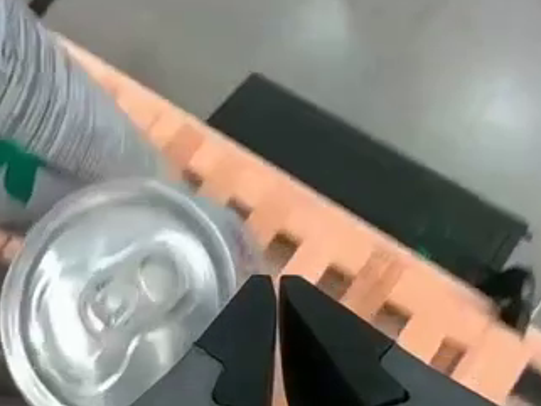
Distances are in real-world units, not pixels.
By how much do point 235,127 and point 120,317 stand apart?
29.22 inches

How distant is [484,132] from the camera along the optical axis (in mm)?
1279

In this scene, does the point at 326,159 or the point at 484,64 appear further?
the point at 484,64

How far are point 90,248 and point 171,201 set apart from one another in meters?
0.020

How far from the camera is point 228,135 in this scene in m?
0.836

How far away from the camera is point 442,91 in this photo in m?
1.322

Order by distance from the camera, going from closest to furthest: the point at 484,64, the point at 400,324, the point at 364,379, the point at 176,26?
the point at 364,379 < the point at 400,324 < the point at 484,64 < the point at 176,26

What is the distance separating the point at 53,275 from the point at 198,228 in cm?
3.2

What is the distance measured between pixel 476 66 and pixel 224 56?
0.615m

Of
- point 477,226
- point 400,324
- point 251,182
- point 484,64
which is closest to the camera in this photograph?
point 400,324

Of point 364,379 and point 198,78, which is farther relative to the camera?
point 198,78

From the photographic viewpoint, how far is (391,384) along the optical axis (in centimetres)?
6.5

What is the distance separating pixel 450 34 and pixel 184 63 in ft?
2.195

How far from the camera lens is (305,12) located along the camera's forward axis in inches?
56.49

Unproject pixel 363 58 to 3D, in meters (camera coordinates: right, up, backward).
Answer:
(0.226, 0.358, -1.374)

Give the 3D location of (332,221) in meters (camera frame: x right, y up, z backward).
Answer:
(0.026, -0.008, -0.240)

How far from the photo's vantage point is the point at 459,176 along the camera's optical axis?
49.38 inches

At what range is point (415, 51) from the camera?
136.1 centimetres

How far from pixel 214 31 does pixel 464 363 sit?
4.472 feet

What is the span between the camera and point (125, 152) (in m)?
0.175

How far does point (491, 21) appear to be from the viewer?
135.9cm

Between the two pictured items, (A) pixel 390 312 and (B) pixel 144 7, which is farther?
(B) pixel 144 7

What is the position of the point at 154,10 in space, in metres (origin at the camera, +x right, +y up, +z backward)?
(-0.324, 0.532, -1.501)
